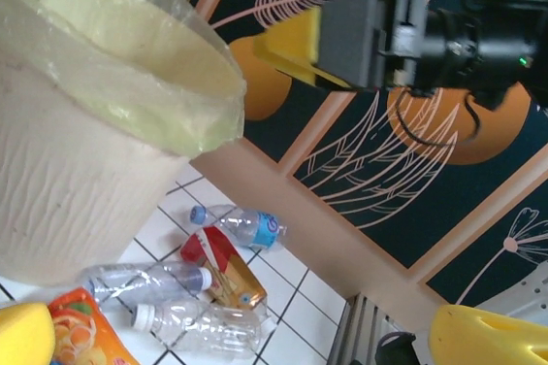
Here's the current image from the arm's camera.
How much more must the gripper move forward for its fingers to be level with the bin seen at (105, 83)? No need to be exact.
approximately 23 centimeters
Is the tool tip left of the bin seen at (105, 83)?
no
